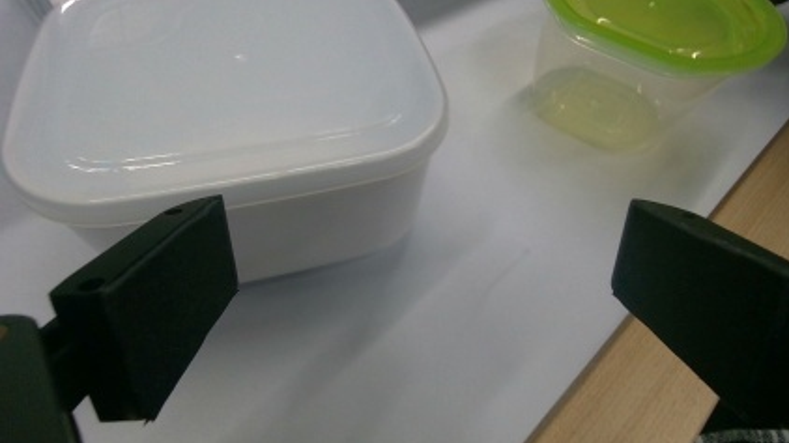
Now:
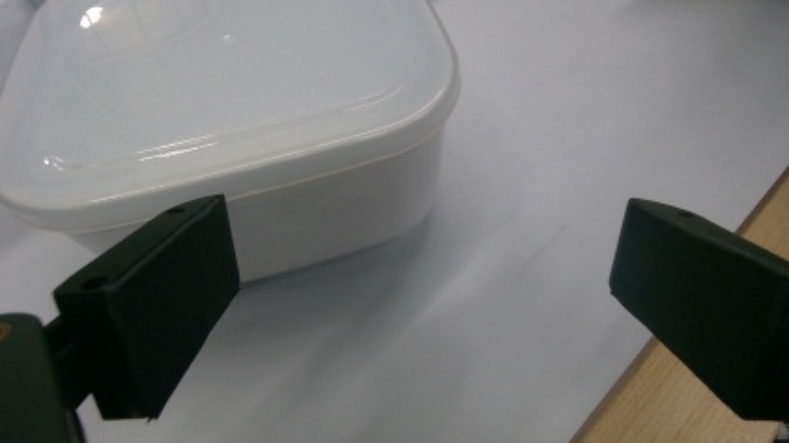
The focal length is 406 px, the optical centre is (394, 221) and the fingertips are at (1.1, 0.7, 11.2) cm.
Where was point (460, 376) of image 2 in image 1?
[435, 381]
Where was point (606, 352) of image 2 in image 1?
[560, 363]
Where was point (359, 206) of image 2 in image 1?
[350, 220]
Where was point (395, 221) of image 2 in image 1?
[380, 236]
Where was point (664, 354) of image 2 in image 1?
[607, 368]
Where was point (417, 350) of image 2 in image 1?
[397, 356]
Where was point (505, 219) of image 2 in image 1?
[477, 240]
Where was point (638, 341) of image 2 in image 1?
[586, 354]
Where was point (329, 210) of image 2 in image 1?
[321, 222]
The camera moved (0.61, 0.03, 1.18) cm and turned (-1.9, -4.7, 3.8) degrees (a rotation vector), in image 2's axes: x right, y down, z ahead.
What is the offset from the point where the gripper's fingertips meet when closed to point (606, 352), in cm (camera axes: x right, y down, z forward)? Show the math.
In image 1: (560, 363)
Lens distortion: small
Corrected for the turn = (560, 363) rotated by (1.9, 4.7, -3.8) degrees = (607, 341)
Disparity in y = 341 - 352 = -11 px
Pixels from centre = 341 - 221 = 120 px
Depth = (focal length × move down - pixels from centre × move ahead) / disparity = (406 × 0.03 - 120 × 1.18) / (-11) = (12.18 - 141.6) / (-11) = -129.42 / (-11) = 11.8 cm
Right of the camera = (x - centre x) × depth / focal length = (606 - 394) × 11.8 / 406 = 6.2 cm
Down from the camera = (y - centre y) × depth / focal length = (352 - 221) × 11.8 / 406 = 3.8 cm
Offset = (right, down, depth) - fingertips = (6.2, 3.8, 11.8) - (1.1, 0.7, 11.2) = (5.1, 3.1, 0.6) cm
Is that point where the fingertips would close? no
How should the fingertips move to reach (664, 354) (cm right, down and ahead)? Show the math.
In image 1: (607, 368)
Lens distortion: small
Corrected for the turn = (607, 368) rotated by (1.9, 4.7, -3.8) degrees = (658, 344)
Disparity in y = 344 - 354 = -10 px
Pixels from centre = 344 - 221 = 123 px
Depth = (focal length × move down - pixels from centre × move ahead) / disparity = (406 × 0.03 - 123 × 1.18) / (-10) = (12.18 - 145.14) / (-10) = -132.96 / (-10) = 13.3 cm
Right of the camera ≈ 9.0 cm
Down from the camera ≈ 4.4 cm
Offset = (right, down, depth) - fingertips = (9.0, 4.4, 13.3) - (1.1, 0.7, 11.2) = (7.9, 3.7, 2.1) cm
Is that point where the fingertips would close? no
